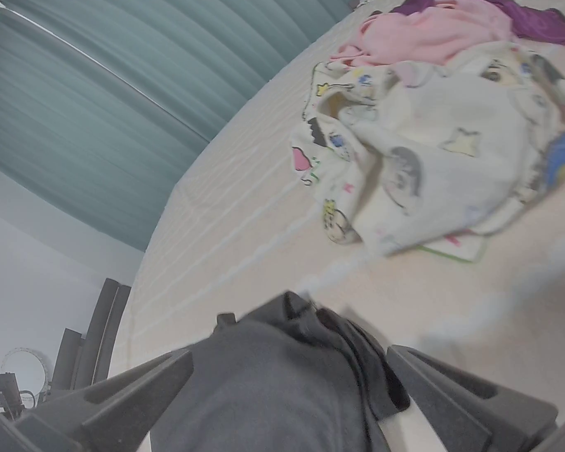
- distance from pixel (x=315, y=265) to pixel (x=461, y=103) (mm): 159
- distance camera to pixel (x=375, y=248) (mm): 135
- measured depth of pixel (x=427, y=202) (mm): 99
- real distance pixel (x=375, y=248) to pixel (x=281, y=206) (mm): 160
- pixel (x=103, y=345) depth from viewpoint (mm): 1411
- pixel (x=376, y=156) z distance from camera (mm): 144
